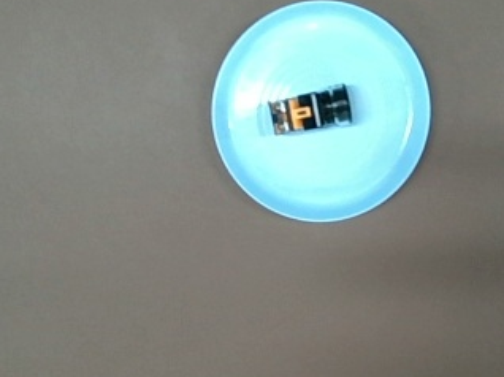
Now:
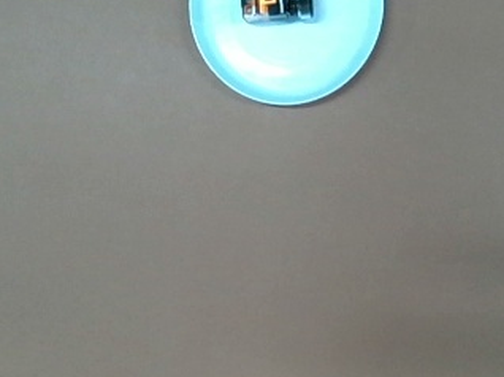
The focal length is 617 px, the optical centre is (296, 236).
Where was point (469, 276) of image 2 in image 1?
out of view
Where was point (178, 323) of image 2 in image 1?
out of view
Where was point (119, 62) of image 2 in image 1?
[145, 191]
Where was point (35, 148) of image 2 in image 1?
[66, 291]
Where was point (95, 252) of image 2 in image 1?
out of view
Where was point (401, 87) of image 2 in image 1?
[457, 183]
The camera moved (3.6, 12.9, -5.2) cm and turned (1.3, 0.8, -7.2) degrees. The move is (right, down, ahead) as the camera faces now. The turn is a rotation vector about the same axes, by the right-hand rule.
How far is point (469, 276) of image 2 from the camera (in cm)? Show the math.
In image 1: out of view, so can't triangulate
Depth ≈ 62.7 cm
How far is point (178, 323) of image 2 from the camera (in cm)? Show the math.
In image 1: out of view, so can't triangulate
Depth ≈ 65.7 cm
